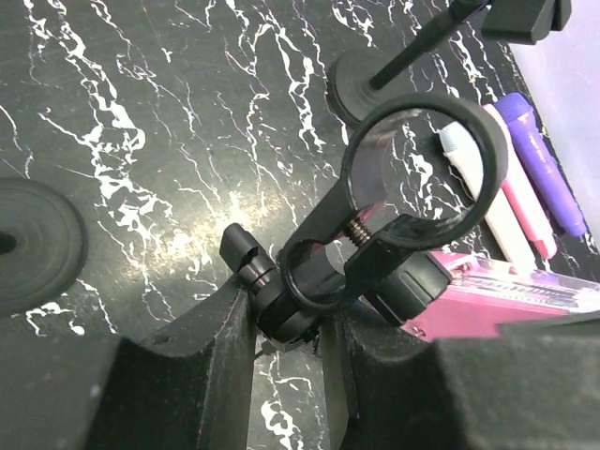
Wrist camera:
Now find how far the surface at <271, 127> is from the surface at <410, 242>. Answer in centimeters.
36cm

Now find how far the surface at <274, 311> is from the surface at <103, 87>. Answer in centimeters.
34cm

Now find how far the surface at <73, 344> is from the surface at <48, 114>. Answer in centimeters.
38cm

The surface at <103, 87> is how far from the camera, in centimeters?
35cm

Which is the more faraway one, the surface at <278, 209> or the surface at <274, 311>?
the surface at <278, 209>

